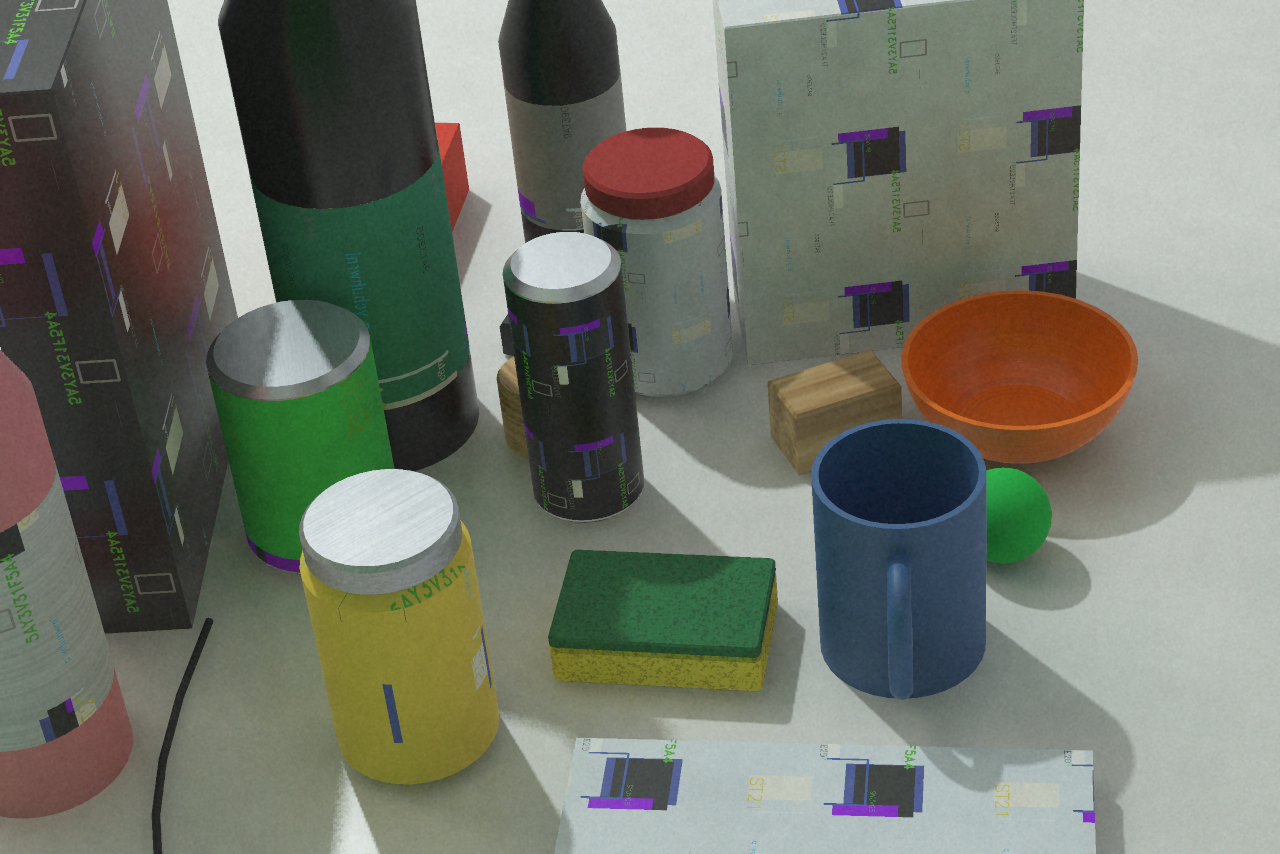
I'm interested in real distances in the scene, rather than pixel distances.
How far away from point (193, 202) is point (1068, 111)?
1.374ft

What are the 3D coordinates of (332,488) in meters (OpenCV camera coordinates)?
(-0.125, 0.025, 1.023)

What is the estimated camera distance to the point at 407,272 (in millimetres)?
1162

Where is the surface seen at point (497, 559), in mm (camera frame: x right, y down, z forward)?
(-66, 61, 1169)

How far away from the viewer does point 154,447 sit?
109.9 cm

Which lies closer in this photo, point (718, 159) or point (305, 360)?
point (305, 360)

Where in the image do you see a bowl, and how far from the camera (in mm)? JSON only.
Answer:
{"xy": [1020, 372], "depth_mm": 1233}

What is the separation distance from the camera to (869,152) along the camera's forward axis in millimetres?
1200

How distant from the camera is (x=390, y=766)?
1.04 m

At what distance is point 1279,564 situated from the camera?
1121 millimetres

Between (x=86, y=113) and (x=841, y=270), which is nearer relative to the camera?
(x=86, y=113)

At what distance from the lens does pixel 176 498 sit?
113.3 centimetres

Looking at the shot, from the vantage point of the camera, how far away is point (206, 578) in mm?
1175

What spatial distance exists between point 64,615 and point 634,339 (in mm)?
335

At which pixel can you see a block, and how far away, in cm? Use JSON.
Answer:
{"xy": [829, 404], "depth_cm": 118.0}

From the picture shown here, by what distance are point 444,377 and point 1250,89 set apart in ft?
1.73

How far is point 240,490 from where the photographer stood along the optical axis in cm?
115.5

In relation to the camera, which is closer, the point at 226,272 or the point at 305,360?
the point at 305,360

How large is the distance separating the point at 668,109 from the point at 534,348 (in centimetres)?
39.0
